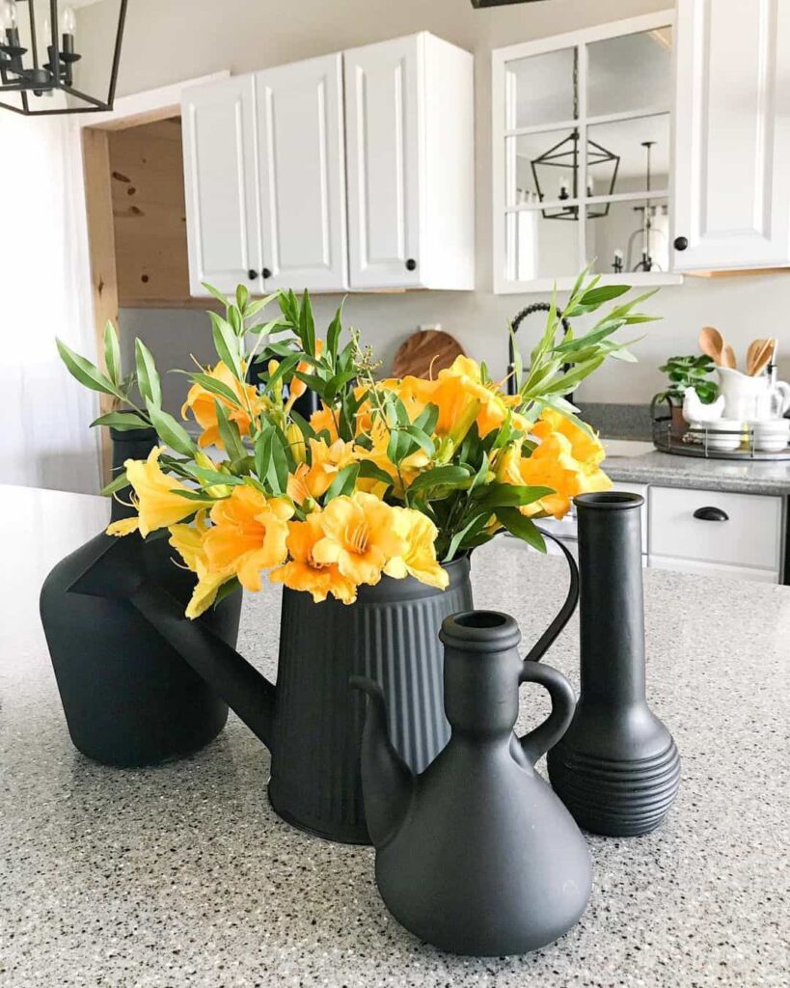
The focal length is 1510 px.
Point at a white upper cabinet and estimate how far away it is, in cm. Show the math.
Pixel: (335, 173)
Endpoints: (187, 206), (473, 139)
Apparent size = sqrt((473 - 187)^2 + (206 - 139)^2) = 294 px
Real size ≈ 91.2 cm
Depth = focal length * real size / apparent size = 1510 * 91.2 / 294 = 468.4 cm
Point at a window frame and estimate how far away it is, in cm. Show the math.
Pixel: (568, 125)
Endpoints: (548, 289), (589, 29)
Apparent size = sqrt((589 - 548)^2 + (289 - 29)^2) = 263 px
Real size ≈ 81.3 cm
Depth = focal length * real size / apparent size = 1510 * 81.3 / 263 = 466.8 cm
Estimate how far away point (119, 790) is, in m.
2.399
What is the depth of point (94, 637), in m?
2.384
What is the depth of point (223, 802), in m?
2.375
